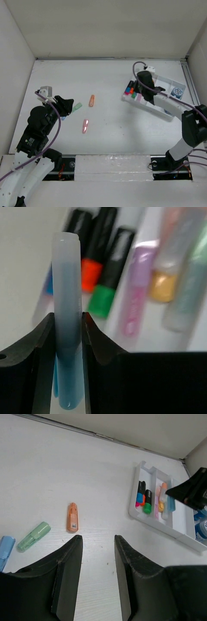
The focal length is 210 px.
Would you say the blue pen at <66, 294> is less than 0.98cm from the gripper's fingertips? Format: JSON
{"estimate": false}

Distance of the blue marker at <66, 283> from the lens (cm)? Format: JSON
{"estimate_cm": 13.2}

